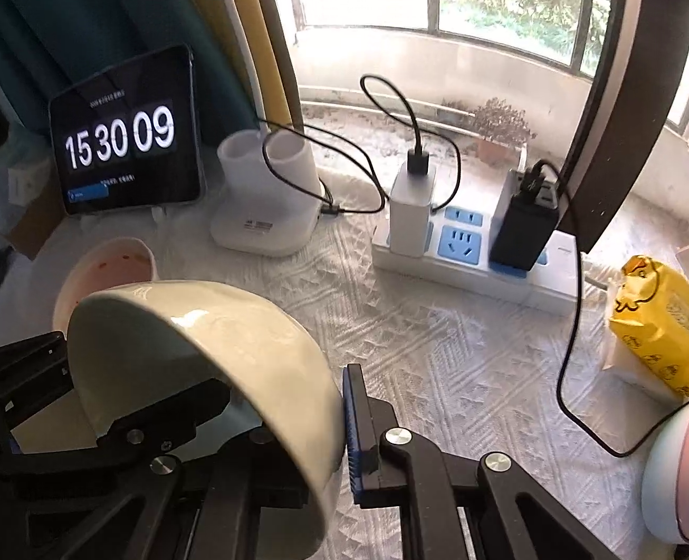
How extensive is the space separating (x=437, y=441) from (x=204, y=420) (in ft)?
0.50

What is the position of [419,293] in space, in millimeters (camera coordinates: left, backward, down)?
(-60, -255, 11)

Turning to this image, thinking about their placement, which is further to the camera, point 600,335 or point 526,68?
point 526,68

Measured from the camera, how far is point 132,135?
28.0 cm

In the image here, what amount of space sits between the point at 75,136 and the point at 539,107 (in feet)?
5.49

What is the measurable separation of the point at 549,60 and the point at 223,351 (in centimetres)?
183.8

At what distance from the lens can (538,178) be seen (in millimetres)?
172

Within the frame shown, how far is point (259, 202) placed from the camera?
0.29 metres

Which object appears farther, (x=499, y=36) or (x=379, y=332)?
(x=499, y=36)

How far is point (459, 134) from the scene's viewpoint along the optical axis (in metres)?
1.37

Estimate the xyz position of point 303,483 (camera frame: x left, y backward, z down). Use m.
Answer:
(0.010, -0.068, 0.050)

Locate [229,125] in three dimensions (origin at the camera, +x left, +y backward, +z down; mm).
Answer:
(121, -305, -167)

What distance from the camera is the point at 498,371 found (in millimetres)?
216

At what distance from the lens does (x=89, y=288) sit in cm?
24.1

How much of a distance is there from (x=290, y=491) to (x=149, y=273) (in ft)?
0.82

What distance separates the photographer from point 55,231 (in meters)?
0.34

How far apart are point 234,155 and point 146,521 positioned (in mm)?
291

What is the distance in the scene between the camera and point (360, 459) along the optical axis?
2.82 inches

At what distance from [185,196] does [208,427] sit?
263 mm

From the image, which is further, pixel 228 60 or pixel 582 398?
pixel 228 60

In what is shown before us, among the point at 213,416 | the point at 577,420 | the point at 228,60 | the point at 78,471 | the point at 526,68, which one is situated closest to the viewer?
the point at 78,471

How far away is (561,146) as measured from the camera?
47.22 inches

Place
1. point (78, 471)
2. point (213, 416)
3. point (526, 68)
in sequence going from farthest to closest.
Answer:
point (526, 68) > point (213, 416) > point (78, 471)
